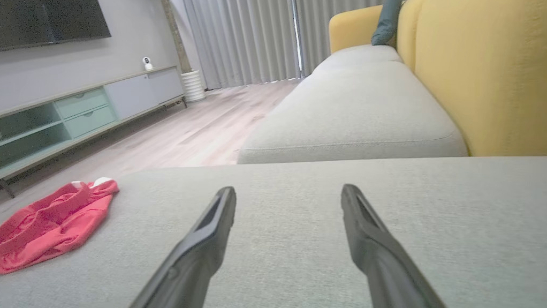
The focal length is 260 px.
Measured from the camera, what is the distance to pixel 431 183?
0.321 metres

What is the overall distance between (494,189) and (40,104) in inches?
99.76

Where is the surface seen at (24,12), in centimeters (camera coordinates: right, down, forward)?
(-184.7, -105.6, 201.0)

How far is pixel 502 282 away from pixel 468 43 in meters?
0.605

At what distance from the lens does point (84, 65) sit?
253.8cm

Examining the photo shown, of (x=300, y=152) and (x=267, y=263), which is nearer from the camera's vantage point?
(x=267, y=263)

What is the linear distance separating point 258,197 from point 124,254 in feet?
0.594

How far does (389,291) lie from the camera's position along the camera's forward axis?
0.207ft

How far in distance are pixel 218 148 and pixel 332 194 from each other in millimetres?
1489

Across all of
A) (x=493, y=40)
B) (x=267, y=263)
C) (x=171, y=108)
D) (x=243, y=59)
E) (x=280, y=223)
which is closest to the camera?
(x=267, y=263)

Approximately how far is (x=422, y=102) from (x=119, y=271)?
78.6 cm

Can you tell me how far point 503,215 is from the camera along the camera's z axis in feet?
0.805

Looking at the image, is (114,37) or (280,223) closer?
(280,223)

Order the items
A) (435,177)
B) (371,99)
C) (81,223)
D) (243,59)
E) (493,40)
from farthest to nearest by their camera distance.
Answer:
1. (243,59)
2. (371,99)
3. (493,40)
4. (81,223)
5. (435,177)

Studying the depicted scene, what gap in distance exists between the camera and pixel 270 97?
9.836 feet

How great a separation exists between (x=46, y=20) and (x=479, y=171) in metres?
2.951

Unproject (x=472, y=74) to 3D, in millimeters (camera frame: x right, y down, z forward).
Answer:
(434, -174, 559)

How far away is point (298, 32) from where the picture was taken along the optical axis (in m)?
3.622

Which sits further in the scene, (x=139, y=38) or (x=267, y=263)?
(x=139, y=38)

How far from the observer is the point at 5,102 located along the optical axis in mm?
1959

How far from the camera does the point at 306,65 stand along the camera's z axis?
3.774 metres

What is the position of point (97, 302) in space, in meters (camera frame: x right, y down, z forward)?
(-0.181, 0.152, 0.262)

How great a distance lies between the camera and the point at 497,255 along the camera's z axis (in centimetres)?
20.6
